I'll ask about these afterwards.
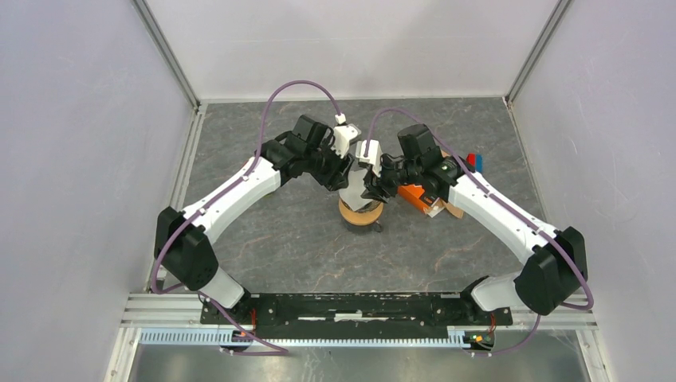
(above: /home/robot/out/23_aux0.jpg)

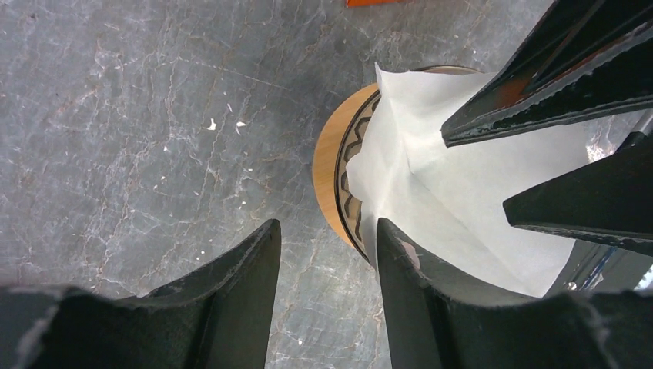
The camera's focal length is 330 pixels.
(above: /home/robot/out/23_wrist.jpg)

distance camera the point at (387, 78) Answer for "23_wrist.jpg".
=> 144 millimetres.
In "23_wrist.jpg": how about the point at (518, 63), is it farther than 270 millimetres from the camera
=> No.
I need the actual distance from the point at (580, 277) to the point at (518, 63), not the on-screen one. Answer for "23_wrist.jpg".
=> 360 millimetres.
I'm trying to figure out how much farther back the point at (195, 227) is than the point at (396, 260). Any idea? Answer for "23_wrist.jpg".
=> 206 millimetres.
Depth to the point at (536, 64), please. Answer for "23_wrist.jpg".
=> 105 millimetres.
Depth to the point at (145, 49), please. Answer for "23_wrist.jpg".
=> 285 millimetres.
